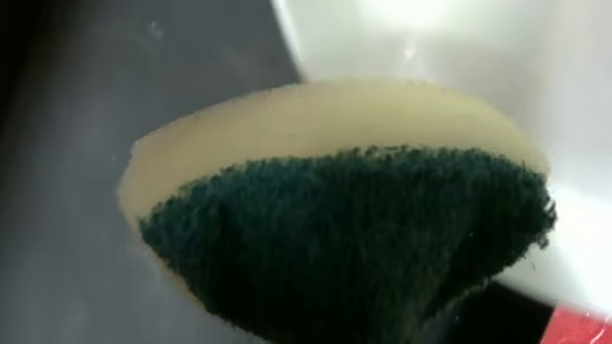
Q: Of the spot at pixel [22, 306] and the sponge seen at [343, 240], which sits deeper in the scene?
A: the spot at pixel [22, 306]
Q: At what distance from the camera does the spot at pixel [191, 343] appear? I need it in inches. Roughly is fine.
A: 7 in
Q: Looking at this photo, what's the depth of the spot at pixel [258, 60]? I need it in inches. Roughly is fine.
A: 7 in
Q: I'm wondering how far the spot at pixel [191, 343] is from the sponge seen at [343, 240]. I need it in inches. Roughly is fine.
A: 6 in
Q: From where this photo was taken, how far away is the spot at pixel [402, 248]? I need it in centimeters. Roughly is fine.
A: 7 cm
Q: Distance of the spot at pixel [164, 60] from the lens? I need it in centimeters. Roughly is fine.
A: 17 cm
